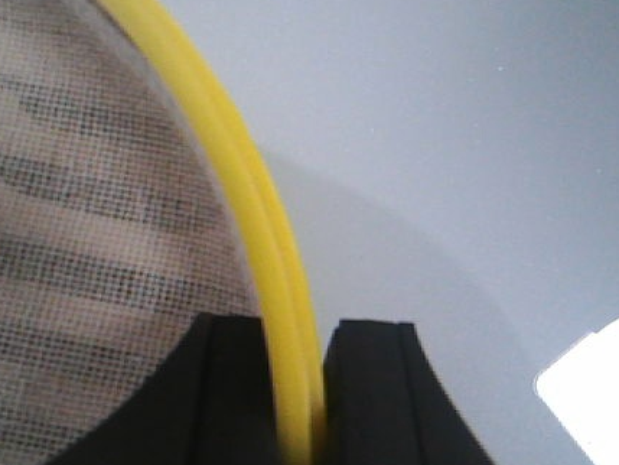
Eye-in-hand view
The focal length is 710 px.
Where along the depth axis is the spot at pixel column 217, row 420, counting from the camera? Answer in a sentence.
Seen from the camera, the spot at pixel column 217, row 420 lies at a depth of 8.9 centimeters.
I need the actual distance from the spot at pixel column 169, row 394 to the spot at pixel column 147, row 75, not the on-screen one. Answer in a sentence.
In the real scene, the spot at pixel column 169, row 394 and the spot at pixel column 147, row 75 are separated by 7.8 centimeters, point to point.
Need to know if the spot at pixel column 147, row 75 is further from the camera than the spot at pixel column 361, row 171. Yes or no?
no
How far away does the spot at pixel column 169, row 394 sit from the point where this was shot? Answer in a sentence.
By my estimate, the spot at pixel column 169, row 394 is 9.0 centimeters from the camera.
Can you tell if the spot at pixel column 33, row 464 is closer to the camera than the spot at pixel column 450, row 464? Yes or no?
no
